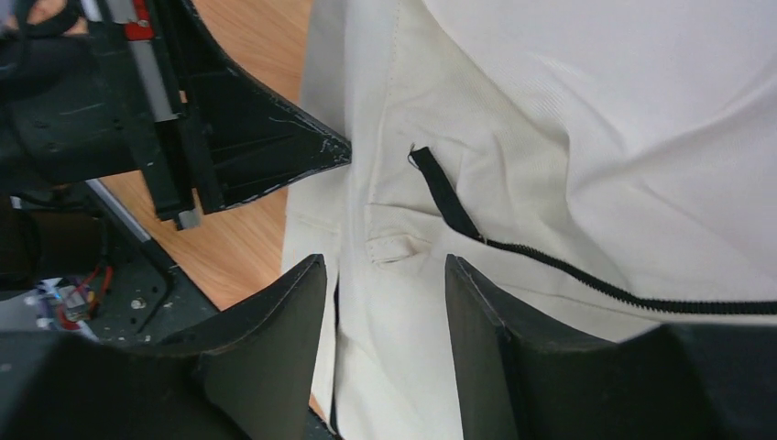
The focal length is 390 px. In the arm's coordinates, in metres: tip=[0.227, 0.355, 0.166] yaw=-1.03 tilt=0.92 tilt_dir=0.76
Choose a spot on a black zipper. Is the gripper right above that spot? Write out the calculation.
Black zipper: at (457, 219)
Going straight down, the gripper lands at: (413, 251)
Gap right in the picture ≈ 0.027 m
Gap up in the picture ≈ 0.019 m
Picture right, in the arm's axes = (cos(yaw), sin(yaw)) = (cos(-1.03), sin(-1.03)) = (0.515, -0.857)
Picture up, in the arm's axes = (-sin(yaw), cos(yaw)) = (0.857, 0.515)
Move = gap right * picture right + gap up * picture up = 0.027 * (0.515, -0.857) + 0.019 * (0.857, 0.515) = (0.030, -0.013) m
Goal = tip + move = (0.227, 0.355) + (0.030, -0.013) = (0.257, 0.342) m
Length of the move = sqrt(0.030^2 + (-0.013)^2) = 0.033 m
Lined up (within 0.02 m)? 0.033 >= 0.02, so no
